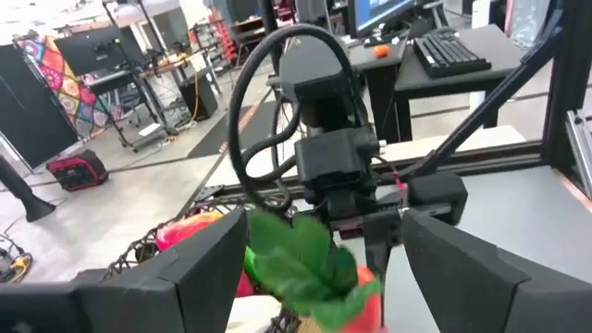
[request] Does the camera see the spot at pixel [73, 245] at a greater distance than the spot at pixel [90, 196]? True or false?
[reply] False
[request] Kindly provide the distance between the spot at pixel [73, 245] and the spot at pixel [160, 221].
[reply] 0.75 meters
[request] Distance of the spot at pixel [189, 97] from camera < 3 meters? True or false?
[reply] False
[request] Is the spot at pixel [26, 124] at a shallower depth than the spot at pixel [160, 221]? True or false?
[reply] False
